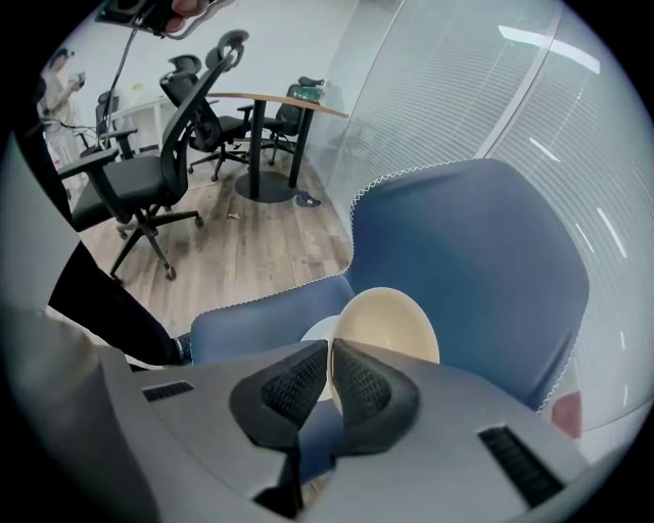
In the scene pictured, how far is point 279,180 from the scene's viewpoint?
1.447m

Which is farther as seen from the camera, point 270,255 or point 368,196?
point 270,255

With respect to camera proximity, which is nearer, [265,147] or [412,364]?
[412,364]

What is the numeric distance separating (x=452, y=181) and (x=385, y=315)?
226mm

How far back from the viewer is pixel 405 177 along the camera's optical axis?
213mm

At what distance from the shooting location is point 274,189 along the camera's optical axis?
1330 millimetres

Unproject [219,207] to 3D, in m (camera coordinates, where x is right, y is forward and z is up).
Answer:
(-0.851, 1.013, 0.439)

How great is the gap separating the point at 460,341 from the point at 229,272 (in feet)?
3.258

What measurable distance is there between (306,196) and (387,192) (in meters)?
1.325

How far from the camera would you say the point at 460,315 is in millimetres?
202

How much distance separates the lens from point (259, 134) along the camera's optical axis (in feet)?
2.643

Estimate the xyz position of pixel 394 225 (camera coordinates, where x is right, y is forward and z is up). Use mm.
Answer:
(113, 255, 69)

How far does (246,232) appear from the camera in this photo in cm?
98.6

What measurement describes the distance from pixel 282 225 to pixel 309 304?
0.925m

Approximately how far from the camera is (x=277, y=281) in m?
0.883

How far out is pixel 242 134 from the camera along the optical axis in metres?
1.033

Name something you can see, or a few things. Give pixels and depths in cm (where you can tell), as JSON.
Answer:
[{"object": "white plate", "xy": [314, 333], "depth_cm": 30.6}, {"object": "blue chair", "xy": [481, 254]}, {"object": "cream bowl", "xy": [389, 319], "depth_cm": 15.0}]

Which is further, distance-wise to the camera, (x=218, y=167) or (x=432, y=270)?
(x=218, y=167)
